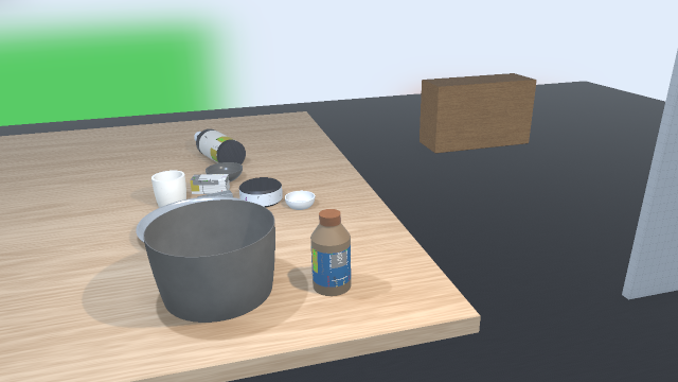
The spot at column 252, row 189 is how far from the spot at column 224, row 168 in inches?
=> 7.9in
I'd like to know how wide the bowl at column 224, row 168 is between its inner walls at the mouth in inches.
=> 3.0in
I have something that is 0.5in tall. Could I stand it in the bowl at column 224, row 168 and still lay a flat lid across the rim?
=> yes
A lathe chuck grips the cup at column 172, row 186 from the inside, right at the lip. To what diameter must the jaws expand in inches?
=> 2.1in
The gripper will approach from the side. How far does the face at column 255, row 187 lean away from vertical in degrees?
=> 88 degrees
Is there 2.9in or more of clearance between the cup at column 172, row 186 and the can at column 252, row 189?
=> yes
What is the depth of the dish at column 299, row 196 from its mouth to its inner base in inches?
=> 0.7in
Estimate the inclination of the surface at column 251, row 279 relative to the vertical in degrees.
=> 6 degrees
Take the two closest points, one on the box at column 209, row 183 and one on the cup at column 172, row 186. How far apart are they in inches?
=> 0.9in
